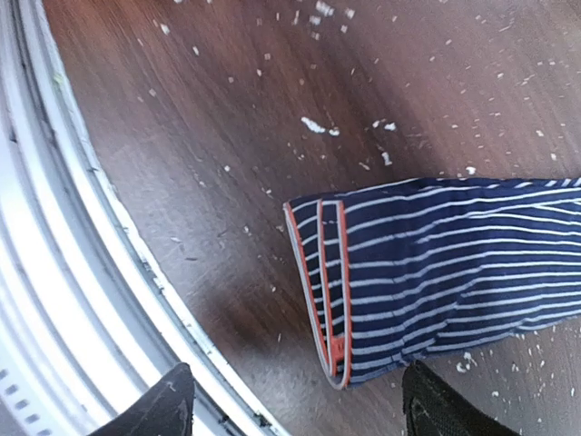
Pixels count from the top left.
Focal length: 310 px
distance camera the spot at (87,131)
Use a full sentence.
The depth at the spot at (87,131) is 12.3 centimeters.
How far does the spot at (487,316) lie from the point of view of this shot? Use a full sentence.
The distance between the lens and the spot at (487,316) is 13.3 centimeters.
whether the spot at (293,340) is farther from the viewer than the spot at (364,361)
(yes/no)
yes
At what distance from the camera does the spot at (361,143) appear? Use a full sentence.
In this image, the depth of the spot at (361,143) is roughly 13.6 centimeters.
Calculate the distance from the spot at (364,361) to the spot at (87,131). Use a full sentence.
The vector from the spot at (364,361) to the spot at (87,131) has a length of 16.1 centimeters.
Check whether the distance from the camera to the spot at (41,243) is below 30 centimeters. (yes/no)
yes
